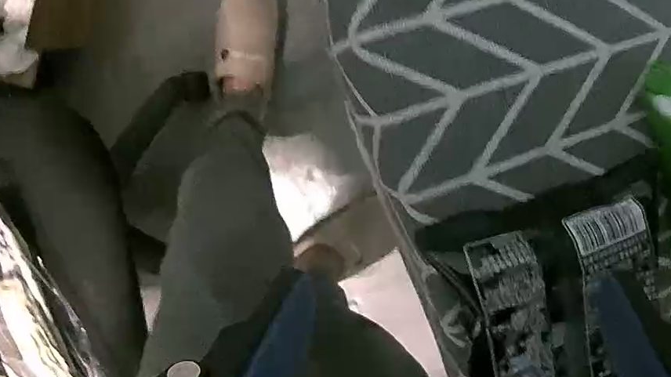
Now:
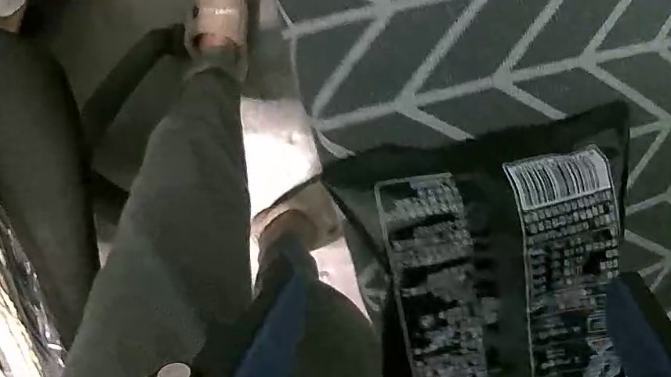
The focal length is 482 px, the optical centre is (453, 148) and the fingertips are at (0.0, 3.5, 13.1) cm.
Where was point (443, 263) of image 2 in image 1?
[523, 303]
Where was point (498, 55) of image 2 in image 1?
[549, 127]
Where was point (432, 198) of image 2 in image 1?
[510, 253]
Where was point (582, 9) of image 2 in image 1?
[613, 81]
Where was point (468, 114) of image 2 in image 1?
[528, 178]
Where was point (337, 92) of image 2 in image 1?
[421, 171]
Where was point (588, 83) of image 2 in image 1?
[621, 142]
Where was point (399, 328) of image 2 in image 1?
[488, 358]
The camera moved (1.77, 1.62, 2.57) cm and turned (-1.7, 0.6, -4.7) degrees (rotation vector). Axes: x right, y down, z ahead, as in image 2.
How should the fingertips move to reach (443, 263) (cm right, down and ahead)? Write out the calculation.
In image 1: (523, 303)
Lens distortion: small
With the camera's turn undone = (523, 303) rotated by (1.7, -0.6, 4.7) degrees = (505, 292)
Parallax in x = 505 - 443 = 62 px
Pixels from centre = 505 - 453 = 52 px
Depth = (focal length · move right - pixels from centre · move ahead) / parallax = (482 · 1.77 - 52 · 2.57) / 62 = (853.14 - 133.64) / 62 = 719.5 / 62 = 11.6 cm
Right of the camera = (x - centre x) · depth / focal length = (443 - 453) · 11.6 / 482 = -0.2 cm
Down from the camera = (y - centre y) · depth / focal length = (263 - 148) · 11.6 / 482 = 2.8 cm
Offset = (right, down, depth) - fingertips = (-0.2, 2.8, 11.6) - (0.0, 3.5, 13.1) = (-0.2, -0.7, -1.5) cm
Between the fingers? maybe
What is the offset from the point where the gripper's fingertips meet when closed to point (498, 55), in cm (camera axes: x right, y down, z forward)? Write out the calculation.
In image 1: (549, 127)
Lens distortion: small
With the camera's turn undone = (549, 127) rotated by (1.7, -0.6, 4.7) degrees = (546, 120)
Parallax in y = 120 - 55 = 65 px
Pixels from centre = 120 - 148 = -28 px
Depth = (focal length · move down - pixels from centre · move ahead) / parallax = (482 · 1.62 - (-28) · 2.57) / 65 = (780.84 - (-71.96)) / 65 = 852.8 / 65 = 13.1 cm
Right of the camera = (x - centre x) · depth / focal length = (498 - 453) · 13.1 / 482 = 1.2 cm
Down from the camera = (y - centre y) · depth / focal length = (55 - 148) · 13.1 / 482 = -2.5 cm
Offset = (right, down, depth) - fingertips = (1.2, -2.5, 13.1) - (0.0, 3.5, 13.1) = (1.2, -6.0, 0.0) cm
Between the fingers? no
